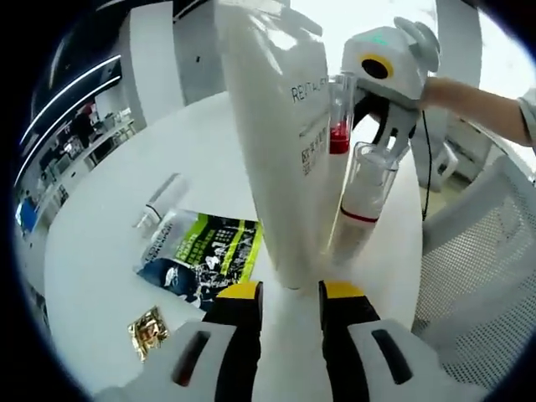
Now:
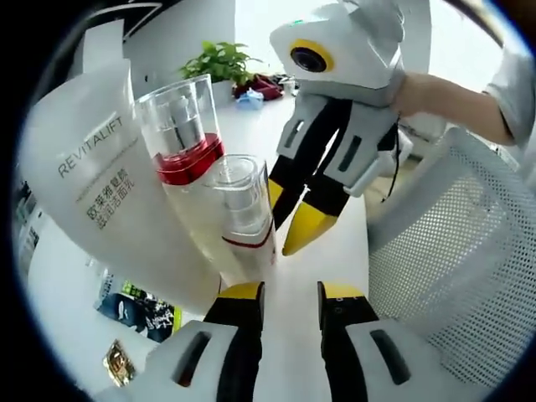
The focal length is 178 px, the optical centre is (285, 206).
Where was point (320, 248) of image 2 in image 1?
[385, 240]
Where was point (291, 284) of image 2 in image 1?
[359, 267]
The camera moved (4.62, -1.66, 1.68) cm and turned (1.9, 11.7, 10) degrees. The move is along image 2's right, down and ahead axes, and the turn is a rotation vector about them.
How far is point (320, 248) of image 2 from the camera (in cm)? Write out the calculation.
In image 1: (385, 240)
Lens distortion: too large to triangulate
Depth by eye ~ 18.7 cm
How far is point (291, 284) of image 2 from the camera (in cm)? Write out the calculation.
In image 1: (359, 267)
Lens distortion: too large to triangulate
Depth by eye ~ 15.9 cm
